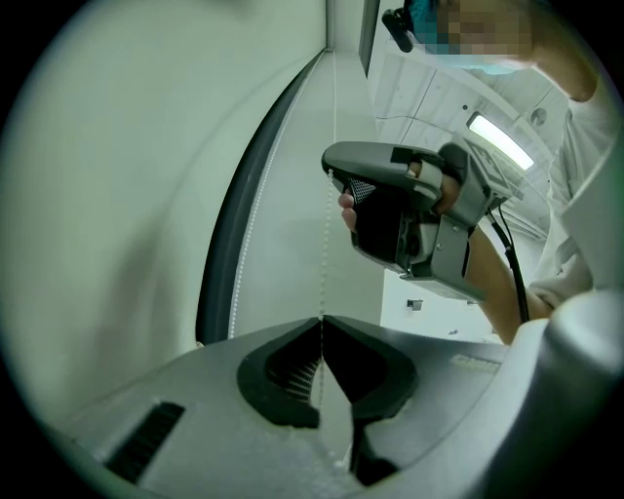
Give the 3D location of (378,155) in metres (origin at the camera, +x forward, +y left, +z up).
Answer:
(0.102, -0.052, 0.075)

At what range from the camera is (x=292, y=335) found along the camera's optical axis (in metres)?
0.079

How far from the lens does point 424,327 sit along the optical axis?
1.434 metres

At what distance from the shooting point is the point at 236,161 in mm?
214

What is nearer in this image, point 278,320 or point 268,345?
point 268,345

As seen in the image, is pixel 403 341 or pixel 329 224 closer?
pixel 403 341

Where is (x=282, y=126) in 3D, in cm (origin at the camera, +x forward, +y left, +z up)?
(28.1, 7.5, 28.7)

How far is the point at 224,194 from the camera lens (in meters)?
0.207

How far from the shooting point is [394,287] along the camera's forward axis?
159.7 cm

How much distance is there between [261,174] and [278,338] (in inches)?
10.55

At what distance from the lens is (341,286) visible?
0.666 ft

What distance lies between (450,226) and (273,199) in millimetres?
243

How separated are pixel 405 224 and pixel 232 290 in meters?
0.238

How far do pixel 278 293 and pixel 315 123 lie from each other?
370 millimetres

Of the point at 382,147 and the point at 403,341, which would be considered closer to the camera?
the point at 403,341

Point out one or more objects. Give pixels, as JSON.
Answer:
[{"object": "bead chain", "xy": [326, 243]}]

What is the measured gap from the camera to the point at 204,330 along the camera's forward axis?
16.5cm

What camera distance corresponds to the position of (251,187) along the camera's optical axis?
0.729 ft
